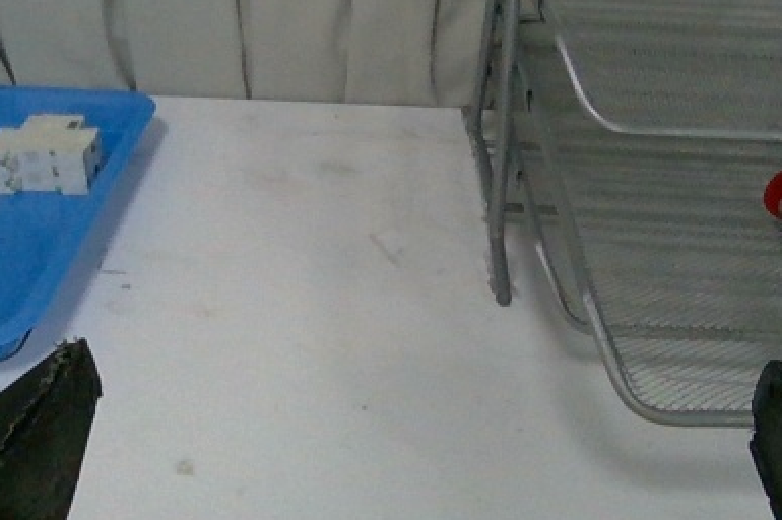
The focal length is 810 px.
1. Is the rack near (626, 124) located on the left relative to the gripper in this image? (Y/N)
N
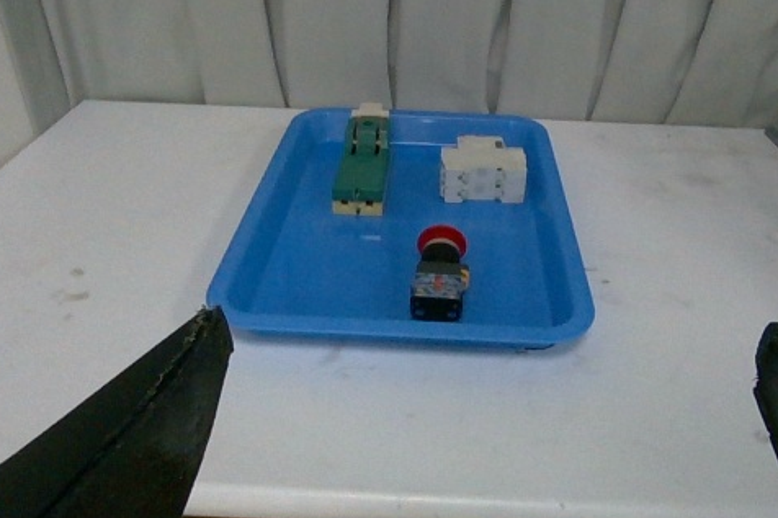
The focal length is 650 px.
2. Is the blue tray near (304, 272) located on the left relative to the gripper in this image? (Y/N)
Y
